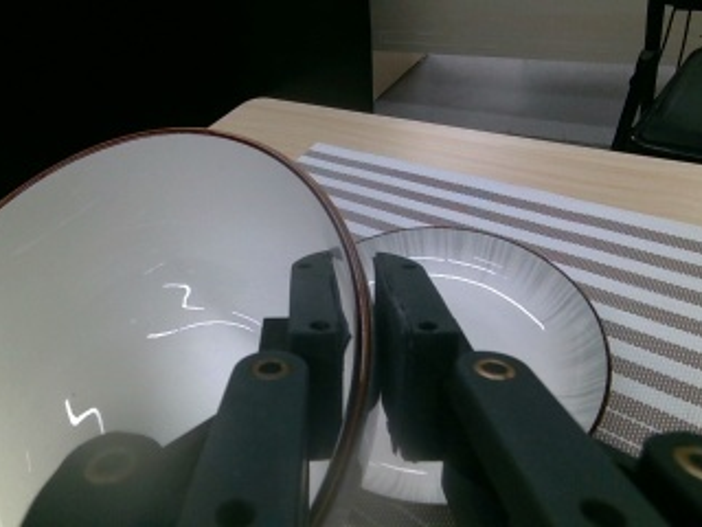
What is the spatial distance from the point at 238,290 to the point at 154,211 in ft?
0.144

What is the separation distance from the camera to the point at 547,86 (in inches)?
72.07

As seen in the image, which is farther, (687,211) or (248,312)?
(687,211)

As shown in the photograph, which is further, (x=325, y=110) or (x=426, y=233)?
(x=325, y=110)

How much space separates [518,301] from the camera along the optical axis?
299 millimetres

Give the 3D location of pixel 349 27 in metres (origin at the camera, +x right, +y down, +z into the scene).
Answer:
(-0.005, -0.673, 1.357)

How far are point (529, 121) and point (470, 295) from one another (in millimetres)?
1549

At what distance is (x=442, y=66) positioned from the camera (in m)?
2.108

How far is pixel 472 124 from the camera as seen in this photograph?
5.659 ft

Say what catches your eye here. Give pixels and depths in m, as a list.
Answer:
- ribbed white plate (505,319): 0.301 m
- mat (657,273): 0.317 m
- bowl (99,330): 0.176 m

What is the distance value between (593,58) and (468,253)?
4.504 feet

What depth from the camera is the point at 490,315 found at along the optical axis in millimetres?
306

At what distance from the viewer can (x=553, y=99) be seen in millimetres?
1755

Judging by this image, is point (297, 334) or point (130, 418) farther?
point (130, 418)

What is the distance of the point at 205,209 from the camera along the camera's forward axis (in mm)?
171

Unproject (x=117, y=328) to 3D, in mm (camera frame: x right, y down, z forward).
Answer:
(-90, 25, 177)

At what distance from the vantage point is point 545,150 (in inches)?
17.02
